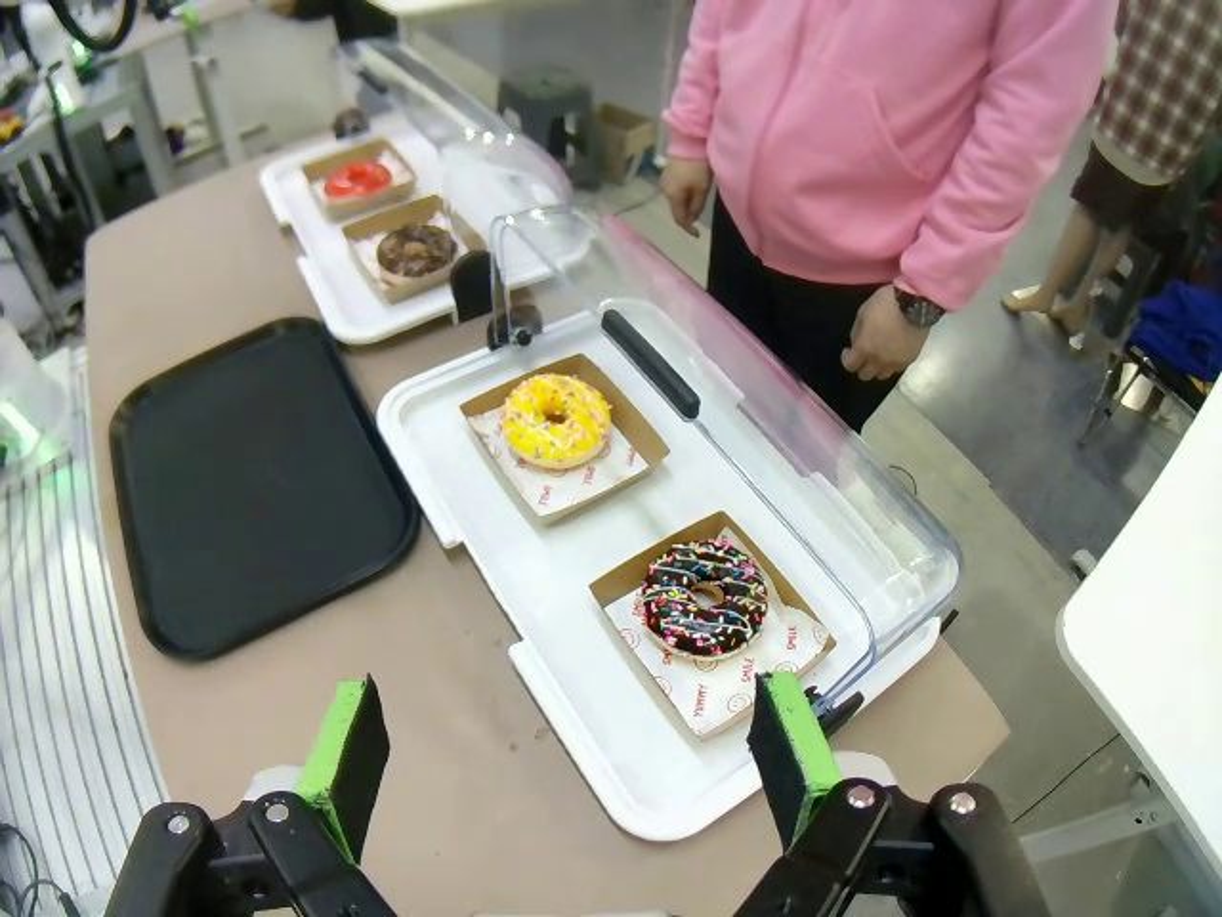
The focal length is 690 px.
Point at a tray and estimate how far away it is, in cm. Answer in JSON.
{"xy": [264, 497], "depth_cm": 56.7}
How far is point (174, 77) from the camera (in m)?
2.272
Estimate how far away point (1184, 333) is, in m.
1.458
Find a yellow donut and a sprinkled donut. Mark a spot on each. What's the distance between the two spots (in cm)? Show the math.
Yellow donut: pixel (558, 419), depth ≈ 60.4 cm
Sprinkled donut: pixel (711, 568), depth ≈ 50.3 cm
Difference in the image plane ≈ 16.8 cm
Depth difference = 60.4 - 50.3 = 10.1 cm
Total distance = √(difference in the image plane² + depth difference²) = √(16.8² + 10.1²) = 19.6 cm
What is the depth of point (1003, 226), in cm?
57.7
